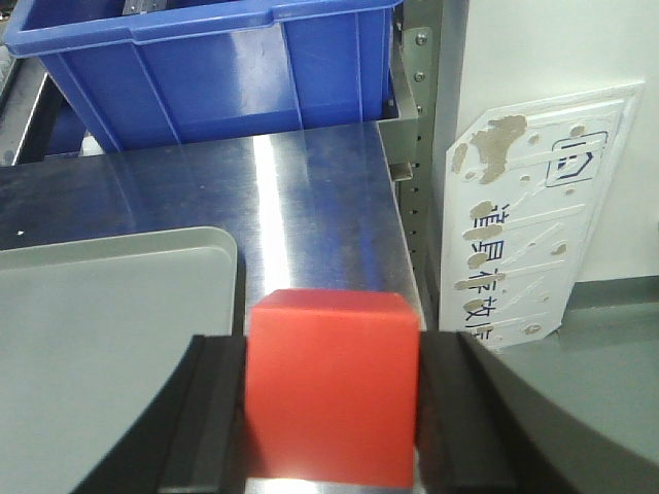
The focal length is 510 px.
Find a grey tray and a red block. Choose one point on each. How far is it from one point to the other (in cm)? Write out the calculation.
Grey tray: at (104, 341), depth ≈ 37.4 cm
Red block: at (332, 382), depth ≈ 9.7 cm
Difference in the image plane ≈ 16.9 cm
Depth difference = 37.4 - 9.7 = 27.7 cm
Straight-line distance = √(difference in the image plane² + depth difference²) = √(16.9² + 27.7²) = 32.4 cm
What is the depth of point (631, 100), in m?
0.80
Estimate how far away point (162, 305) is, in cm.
38.9
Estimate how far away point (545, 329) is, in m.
1.16
